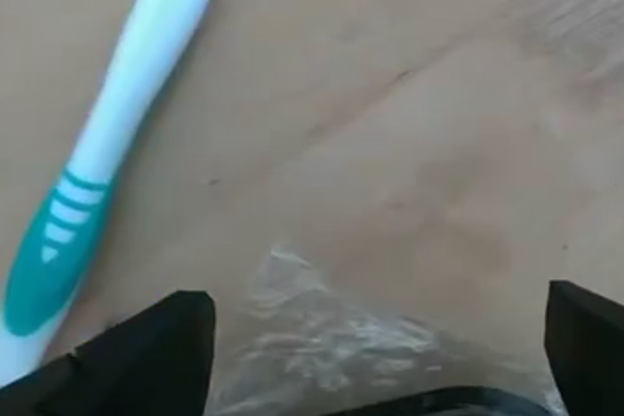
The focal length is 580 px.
Tell me the horizontal and vertical moves to align the end effector with the toothbrush at pixel (61,237). (Unit: mm) Answer: 60 left, 11 up
Please tell me the depth of the toothbrush at pixel (61,237) as seen from the camera. (Unit: mm) Digits only. Answer: 110
